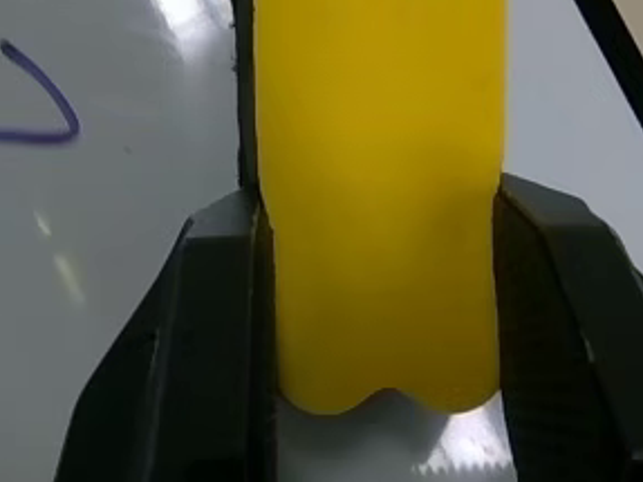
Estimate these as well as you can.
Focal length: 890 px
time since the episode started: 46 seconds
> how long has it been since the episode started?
46 seconds
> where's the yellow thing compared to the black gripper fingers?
the yellow object is between the two black gripper fingers.
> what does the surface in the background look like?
a shiny, pale grey surface
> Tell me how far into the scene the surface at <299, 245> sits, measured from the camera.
roughly 0.095 meters
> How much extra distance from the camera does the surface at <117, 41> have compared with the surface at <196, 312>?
roughly 0.036 meters
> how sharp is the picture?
fairly soft and a bit blurry
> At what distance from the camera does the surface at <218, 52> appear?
roughly 0.114 meters
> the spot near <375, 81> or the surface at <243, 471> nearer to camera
the surface at <243, 471>
